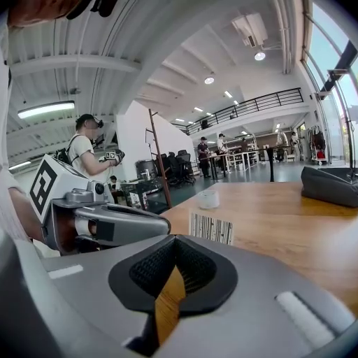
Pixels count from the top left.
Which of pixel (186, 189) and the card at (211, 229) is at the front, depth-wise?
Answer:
The card at (211, 229)
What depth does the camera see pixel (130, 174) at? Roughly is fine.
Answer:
2.7 metres
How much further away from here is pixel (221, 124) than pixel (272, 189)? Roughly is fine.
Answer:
4.6 metres
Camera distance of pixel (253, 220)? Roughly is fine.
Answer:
0.3 metres
